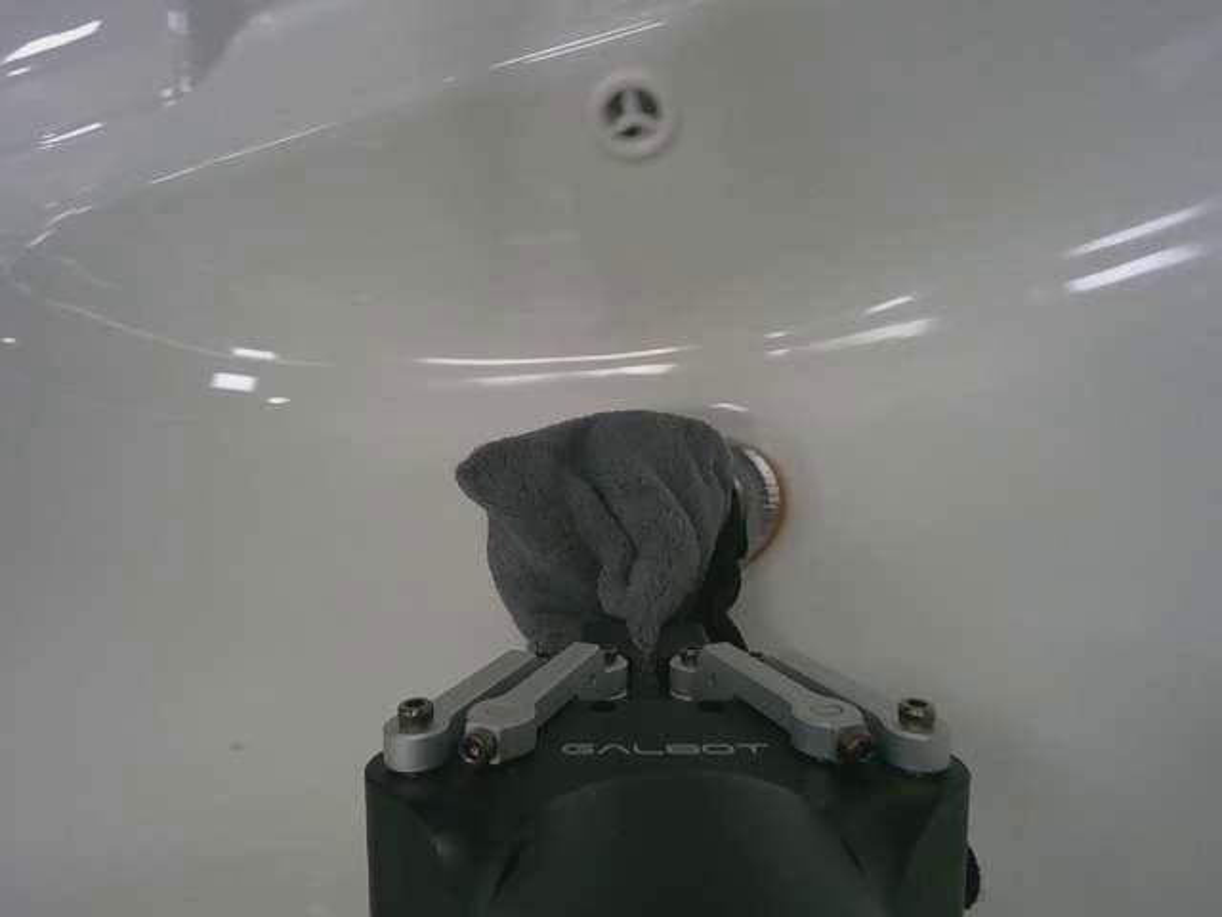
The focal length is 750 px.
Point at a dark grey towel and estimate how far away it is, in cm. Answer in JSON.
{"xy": [608, 505], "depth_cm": 21.9}
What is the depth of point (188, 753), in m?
0.273
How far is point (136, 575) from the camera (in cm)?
28.8
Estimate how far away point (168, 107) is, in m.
0.297
